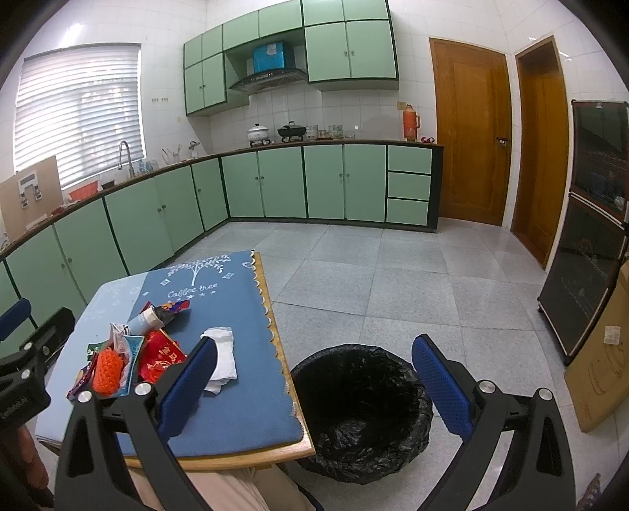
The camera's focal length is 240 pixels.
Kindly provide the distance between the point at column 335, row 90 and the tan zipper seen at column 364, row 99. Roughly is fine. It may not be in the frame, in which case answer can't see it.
can't see it
